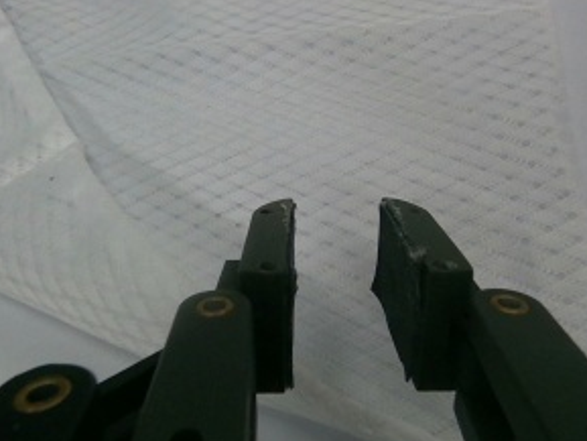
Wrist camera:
what depth is point x=303, y=271 at
Answer in mm. Point x=303, y=271 sits 130 millimetres from the camera.
Is point x=309, y=431 more remote from the camera than point x=447, y=118? (yes/no) No
Estimate the camera's range to point x=437, y=330. Answer in mm. Point x=437, y=330 has a depth from the camera of 73 millimetres.
How far is point x=437, y=330 from point x=303, y=271? Answer in mm. As the crow flies, point x=437, y=330 to point x=303, y=271 is 61 millimetres.
